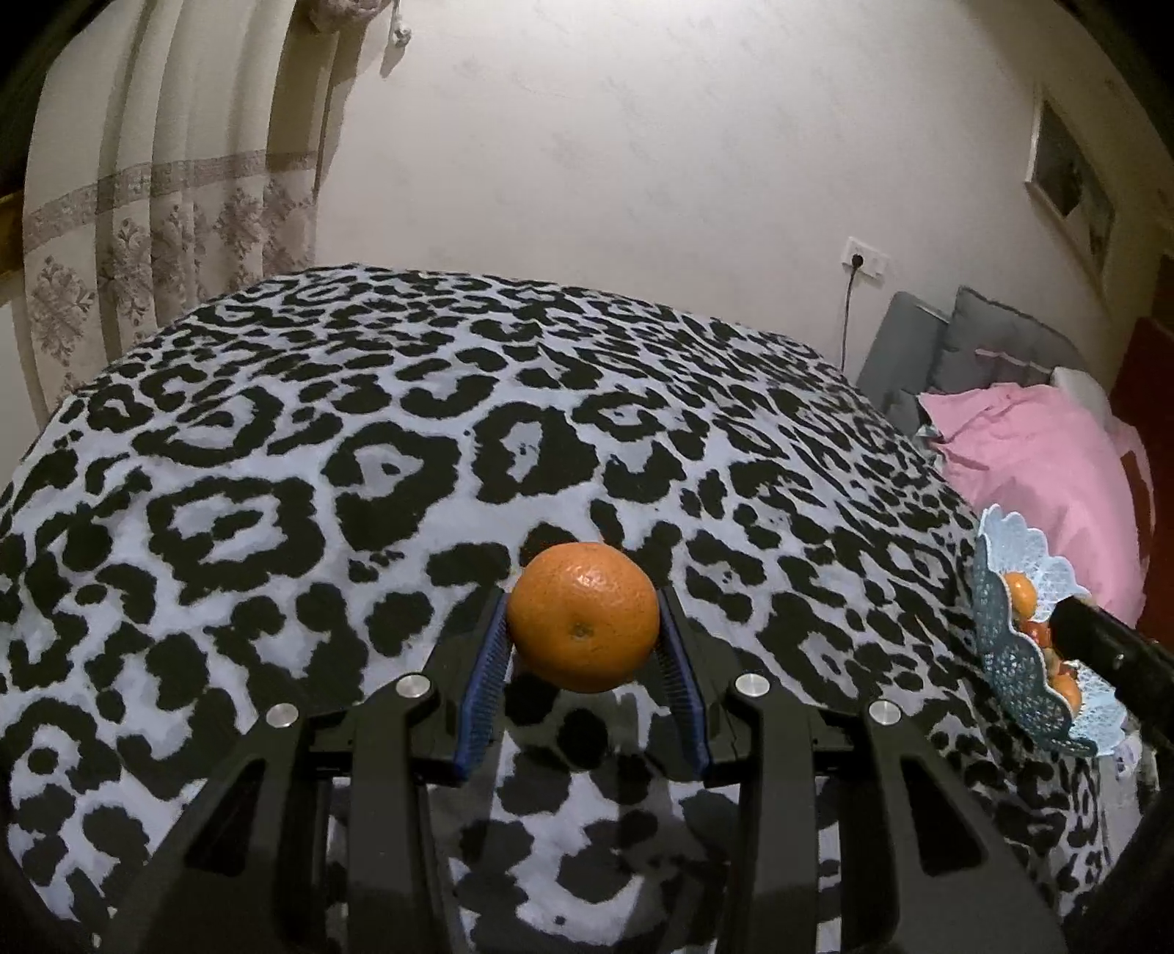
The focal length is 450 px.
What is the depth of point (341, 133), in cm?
76.2
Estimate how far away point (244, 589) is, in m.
0.137
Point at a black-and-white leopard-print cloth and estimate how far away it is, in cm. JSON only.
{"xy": [299, 481], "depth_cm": 18.3}
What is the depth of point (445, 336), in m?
0.317
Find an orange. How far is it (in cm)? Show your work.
Location: (580, 610)
Opposite edges: (521, 574), (646, 658)
Apparent size = √((646 - 521)² + (658 - 574)²) = 151 px
Actual size ≈ 3.7 cm
Depth = focal length · actual size / apparent size = 450 · 3.7 / 151 = 11.0 cm
